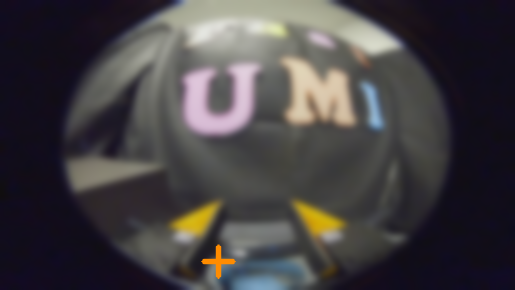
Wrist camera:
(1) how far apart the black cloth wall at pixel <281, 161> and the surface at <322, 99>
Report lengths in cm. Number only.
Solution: 26.2
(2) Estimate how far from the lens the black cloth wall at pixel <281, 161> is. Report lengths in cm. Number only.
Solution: 35.9
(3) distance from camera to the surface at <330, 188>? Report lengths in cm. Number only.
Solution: 37.6
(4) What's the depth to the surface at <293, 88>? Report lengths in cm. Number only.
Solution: 34.8
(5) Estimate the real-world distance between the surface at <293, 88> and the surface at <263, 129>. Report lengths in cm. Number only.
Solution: 17.4
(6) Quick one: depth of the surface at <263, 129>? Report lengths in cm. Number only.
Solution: 35.0
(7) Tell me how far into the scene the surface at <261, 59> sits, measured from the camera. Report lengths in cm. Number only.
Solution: 33.6
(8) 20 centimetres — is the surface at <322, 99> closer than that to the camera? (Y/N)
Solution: N
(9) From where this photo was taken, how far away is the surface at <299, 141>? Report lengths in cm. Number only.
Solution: 36.0
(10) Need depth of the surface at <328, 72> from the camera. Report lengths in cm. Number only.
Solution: 36.0
